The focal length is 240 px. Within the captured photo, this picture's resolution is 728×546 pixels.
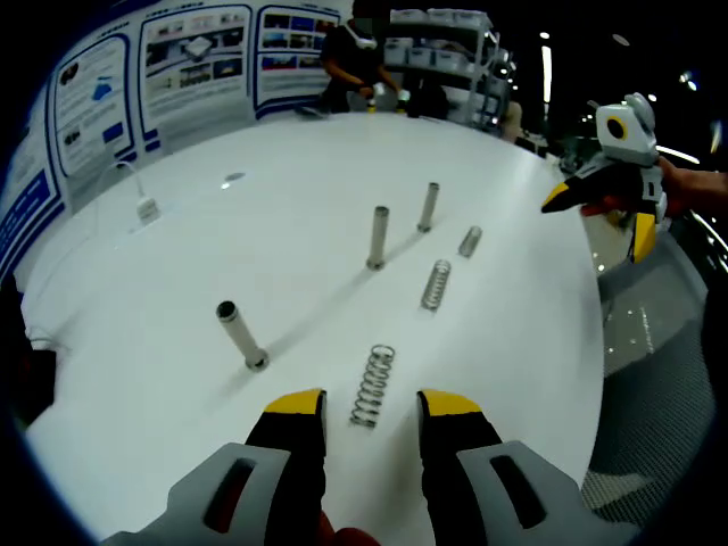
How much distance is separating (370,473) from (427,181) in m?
0.413

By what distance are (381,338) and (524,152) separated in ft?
4.754

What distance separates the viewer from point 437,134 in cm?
81.9

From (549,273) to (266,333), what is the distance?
0.317 meters

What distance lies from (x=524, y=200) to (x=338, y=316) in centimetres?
46.4

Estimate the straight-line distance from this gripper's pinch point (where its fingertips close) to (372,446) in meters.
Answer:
0.037

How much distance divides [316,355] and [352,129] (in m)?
0.799

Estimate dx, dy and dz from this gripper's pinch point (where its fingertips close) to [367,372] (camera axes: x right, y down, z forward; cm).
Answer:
(-0.3, 0.0, 2.8)

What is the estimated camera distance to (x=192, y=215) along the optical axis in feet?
0.876

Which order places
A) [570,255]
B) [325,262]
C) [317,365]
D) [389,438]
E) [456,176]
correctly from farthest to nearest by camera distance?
[456,176] > [570,255] > [325,262] > [317,365] > [389,438]

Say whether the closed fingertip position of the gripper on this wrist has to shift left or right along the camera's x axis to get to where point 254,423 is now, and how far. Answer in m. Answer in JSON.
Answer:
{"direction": "left", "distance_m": 0.072}

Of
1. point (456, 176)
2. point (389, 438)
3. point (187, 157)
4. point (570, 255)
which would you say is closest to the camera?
point (389, 438)

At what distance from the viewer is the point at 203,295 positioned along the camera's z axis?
0.582ft

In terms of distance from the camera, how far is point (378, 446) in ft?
0.375

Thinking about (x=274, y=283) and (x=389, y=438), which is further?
(x=274, y=283)

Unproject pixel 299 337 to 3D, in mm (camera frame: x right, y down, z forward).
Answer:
(-48, 41, 162)

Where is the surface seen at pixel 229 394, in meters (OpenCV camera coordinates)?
(-0.089, 0.074, 0.125)

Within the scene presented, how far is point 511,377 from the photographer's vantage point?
0.148 m

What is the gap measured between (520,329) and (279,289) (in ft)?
0.695

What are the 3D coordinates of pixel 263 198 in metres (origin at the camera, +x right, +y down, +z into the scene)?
(-0.146, -0.113, 0.303)

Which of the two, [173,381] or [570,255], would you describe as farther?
[570,255]

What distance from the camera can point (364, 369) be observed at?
15.0 cm

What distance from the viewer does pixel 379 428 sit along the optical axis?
0.123 meters

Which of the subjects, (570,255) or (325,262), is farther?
(570,255)

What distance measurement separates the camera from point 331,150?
1.588 feet

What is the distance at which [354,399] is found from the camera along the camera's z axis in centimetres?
13.5

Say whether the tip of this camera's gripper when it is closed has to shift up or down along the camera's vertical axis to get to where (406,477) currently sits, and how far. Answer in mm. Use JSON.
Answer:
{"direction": "down", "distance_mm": 53}
